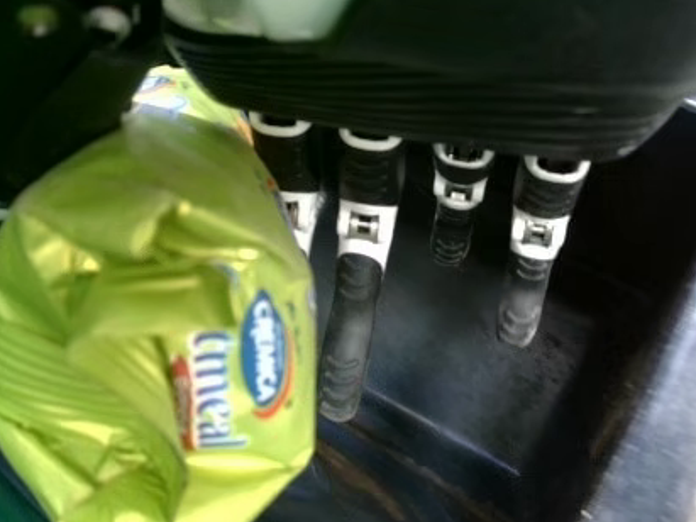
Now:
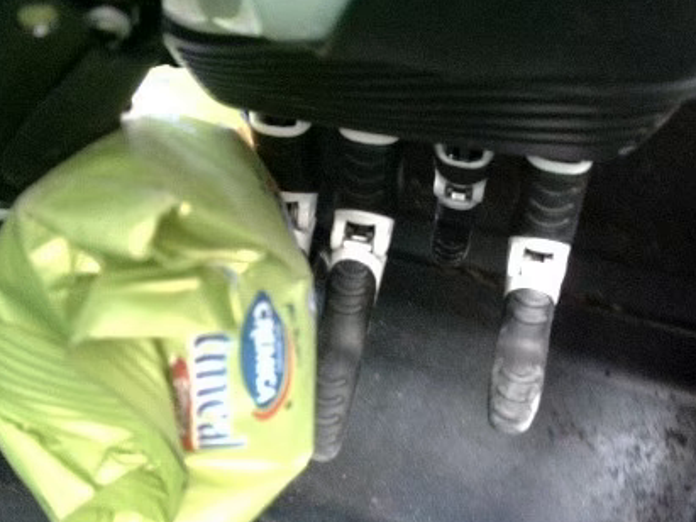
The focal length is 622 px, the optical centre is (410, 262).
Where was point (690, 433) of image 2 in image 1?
[564, 337]
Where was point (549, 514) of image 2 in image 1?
[448, 380]
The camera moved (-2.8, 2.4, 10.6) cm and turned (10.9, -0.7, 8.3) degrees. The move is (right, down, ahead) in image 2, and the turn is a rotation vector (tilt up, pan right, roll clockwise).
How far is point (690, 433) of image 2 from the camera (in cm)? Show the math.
Match in image 1: (564, 337)
Lens distortion: too large to triangulate
Depth ~ 32.7 cm
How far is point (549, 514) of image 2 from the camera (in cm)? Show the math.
Match in image 1: (448, 380)
Lens distortion: too large to triangulate
Depth ~ 34.3 cm
